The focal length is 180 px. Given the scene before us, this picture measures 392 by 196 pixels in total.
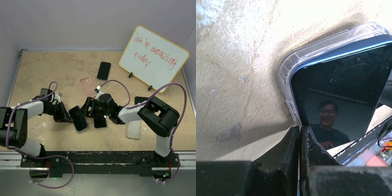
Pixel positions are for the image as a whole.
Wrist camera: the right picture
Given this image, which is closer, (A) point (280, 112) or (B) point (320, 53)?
(B) point (320, 53)

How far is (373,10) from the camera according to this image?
121 millimetres

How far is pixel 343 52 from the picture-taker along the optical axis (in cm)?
9.8

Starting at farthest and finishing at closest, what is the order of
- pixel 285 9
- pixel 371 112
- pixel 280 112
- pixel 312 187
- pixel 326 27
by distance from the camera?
1. pixel 371 112
2. pixel 280 112
3. pixel 326 27
4. pixel 285 9
5. pixel 312 187

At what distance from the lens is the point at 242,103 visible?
0.103 m

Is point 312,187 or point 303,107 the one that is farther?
point 303,107

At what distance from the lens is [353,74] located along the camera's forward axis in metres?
0.111

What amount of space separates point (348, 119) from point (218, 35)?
11.6 centimetres

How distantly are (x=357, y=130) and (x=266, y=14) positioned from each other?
0.138 m

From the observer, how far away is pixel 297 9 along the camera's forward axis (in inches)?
3.36

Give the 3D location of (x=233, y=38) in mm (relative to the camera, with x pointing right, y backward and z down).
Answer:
(-25, -76, -25)

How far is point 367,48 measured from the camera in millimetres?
99

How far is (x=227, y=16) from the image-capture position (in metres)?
0.070

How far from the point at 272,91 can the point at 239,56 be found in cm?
3.4

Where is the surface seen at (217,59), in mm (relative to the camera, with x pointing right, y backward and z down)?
(-32, -78, -17)

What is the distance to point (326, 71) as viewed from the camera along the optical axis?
4.05 inches
